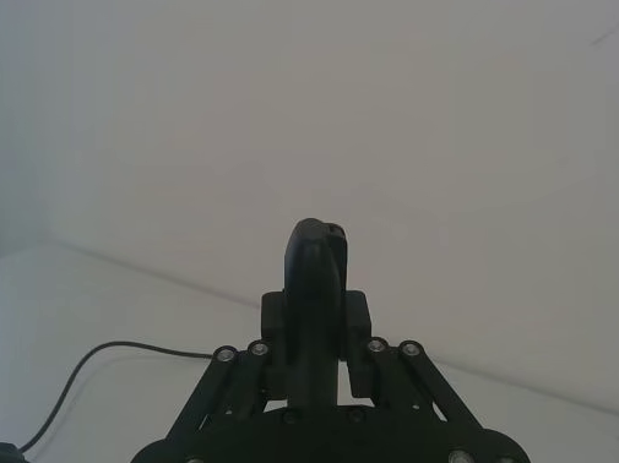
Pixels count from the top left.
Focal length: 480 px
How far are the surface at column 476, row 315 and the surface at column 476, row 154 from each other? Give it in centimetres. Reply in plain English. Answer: Roughly 18.0 centimetres.
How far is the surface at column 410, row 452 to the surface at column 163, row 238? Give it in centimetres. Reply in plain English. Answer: Close to 63.3 centimetres.
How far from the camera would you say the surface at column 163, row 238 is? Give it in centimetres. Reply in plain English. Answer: Approximately 69.2 centimetres.
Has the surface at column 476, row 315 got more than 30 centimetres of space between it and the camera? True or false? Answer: true
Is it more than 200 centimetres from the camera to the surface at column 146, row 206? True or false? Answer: false
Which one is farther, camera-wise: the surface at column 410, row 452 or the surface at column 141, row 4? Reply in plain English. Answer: It's the surface at column 141, row 4.
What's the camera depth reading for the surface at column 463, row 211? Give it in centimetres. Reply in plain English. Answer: 49.8 centimetres from the camera.
